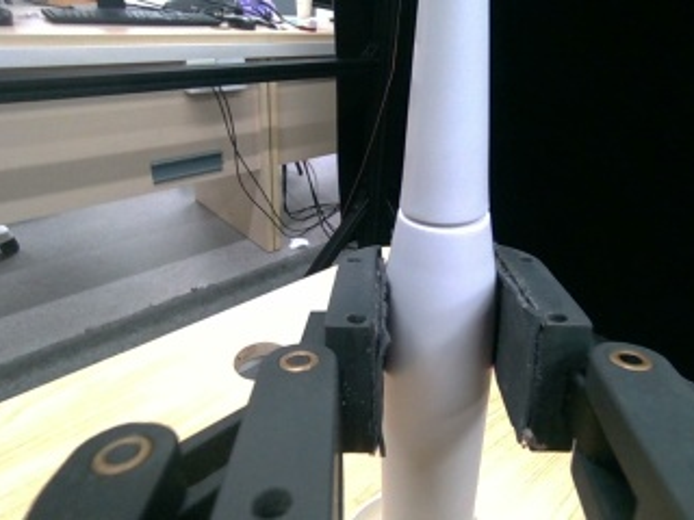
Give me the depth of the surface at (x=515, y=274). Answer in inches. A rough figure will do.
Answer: 4 in
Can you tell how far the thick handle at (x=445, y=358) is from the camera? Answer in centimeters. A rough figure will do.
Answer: 9 cm
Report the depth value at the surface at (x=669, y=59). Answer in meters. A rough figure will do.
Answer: 0.62 m
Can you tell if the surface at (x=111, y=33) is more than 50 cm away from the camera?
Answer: yep
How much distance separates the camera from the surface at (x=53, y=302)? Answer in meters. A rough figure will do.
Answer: 1.45 m
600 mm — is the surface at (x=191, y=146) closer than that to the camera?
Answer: nope
